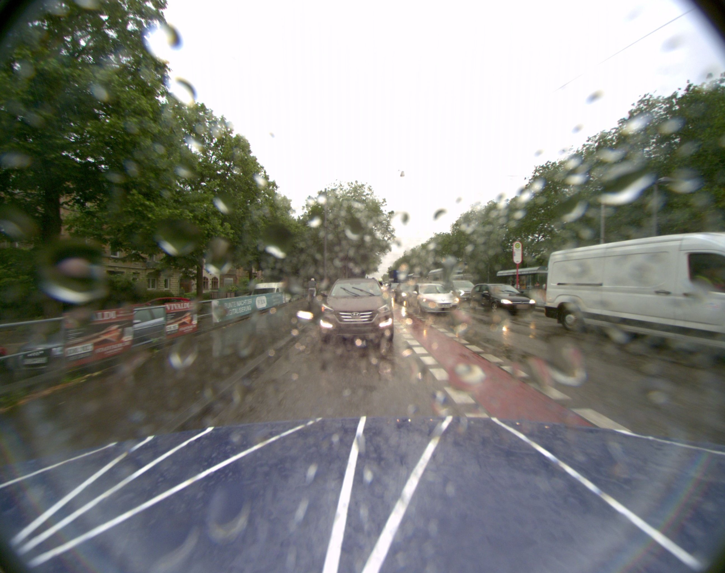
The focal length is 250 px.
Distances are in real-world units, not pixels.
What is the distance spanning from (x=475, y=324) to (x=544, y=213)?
36.5 m

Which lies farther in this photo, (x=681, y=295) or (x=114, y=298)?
(x=114, y=298)

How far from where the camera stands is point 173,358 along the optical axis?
542 cm

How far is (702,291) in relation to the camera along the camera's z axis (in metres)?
4.68

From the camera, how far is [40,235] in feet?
35.0

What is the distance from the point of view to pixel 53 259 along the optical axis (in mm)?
9834

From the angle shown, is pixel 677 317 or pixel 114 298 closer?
pixel 677 317

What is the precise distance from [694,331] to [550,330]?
342cm

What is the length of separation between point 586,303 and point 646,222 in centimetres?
3268

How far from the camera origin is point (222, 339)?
26.8 feet

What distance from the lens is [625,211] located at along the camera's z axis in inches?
1229

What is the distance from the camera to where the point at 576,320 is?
7384 millimetres

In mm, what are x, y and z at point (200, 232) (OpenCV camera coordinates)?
(-7935, -2755, 12369)

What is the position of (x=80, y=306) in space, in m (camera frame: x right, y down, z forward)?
(-19.43, 1.18, 17.46)

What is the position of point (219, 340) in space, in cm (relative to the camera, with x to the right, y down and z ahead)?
(-457, 162, 808)

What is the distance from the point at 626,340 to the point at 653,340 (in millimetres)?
1325

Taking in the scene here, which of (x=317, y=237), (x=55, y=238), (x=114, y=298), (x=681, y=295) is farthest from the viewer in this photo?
(x=317, y=237)

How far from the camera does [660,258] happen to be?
17.1 ft

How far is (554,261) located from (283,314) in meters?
11.0

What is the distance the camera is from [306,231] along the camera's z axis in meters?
39.3

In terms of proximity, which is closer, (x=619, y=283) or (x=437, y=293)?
(x=619, y=283)

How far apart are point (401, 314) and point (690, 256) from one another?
29.8 feet

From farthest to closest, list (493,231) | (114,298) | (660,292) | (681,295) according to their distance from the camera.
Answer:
(493,231) > (114,298) > (660,292) > (681,295)
